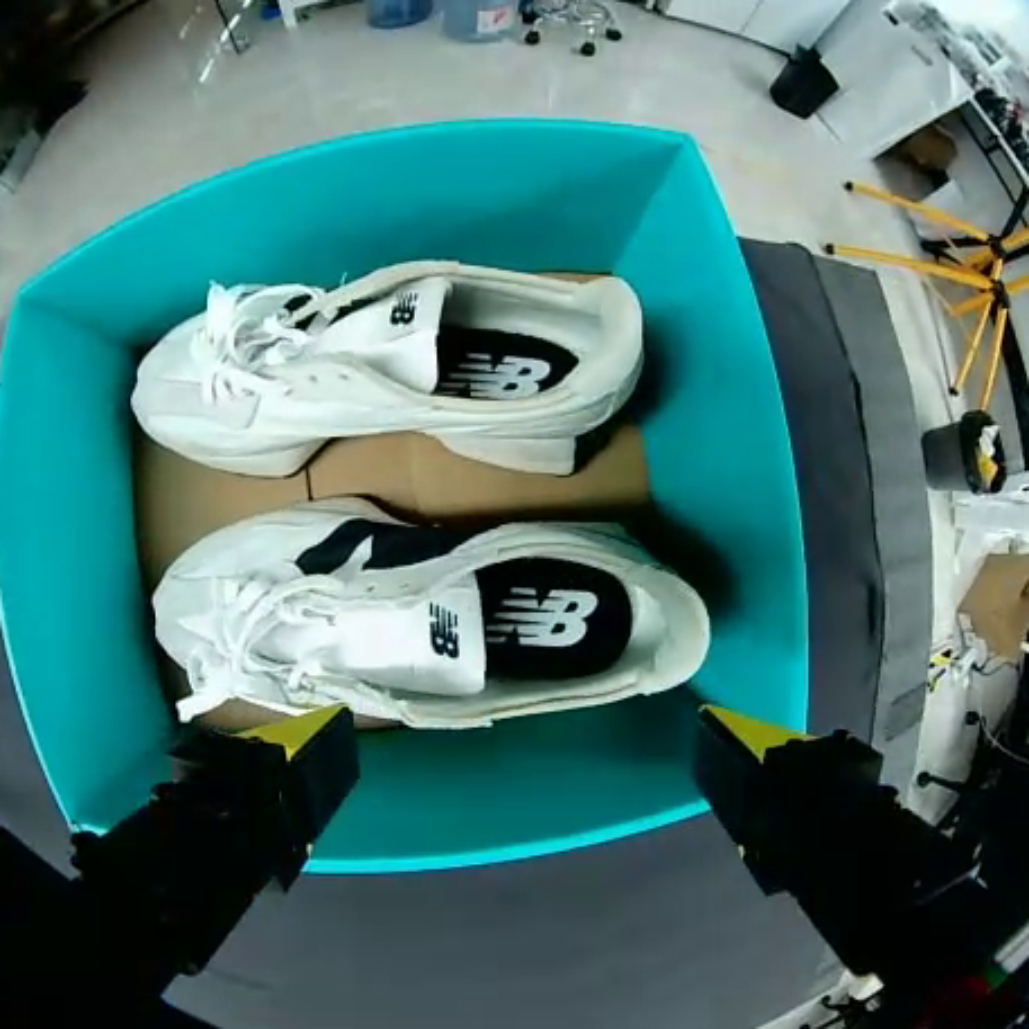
To reach the teal shoebox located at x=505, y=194, which vertical direction in the picture must the insole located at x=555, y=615 travel?
up

Does the teal shoebox appear to the left or to the right of the sneaker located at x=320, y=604 in the frame?
right

Is the width of the sneaker smaller than 10 centimeters? (yes/no)
Yes.

one word, left or right: which side of the tongue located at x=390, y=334 is the insole on in the picture?
right

On screen, must the tongue move down or up to reach the insole?
down

In the image, to move the sneaker to the tongue, is the direction down or up?
up

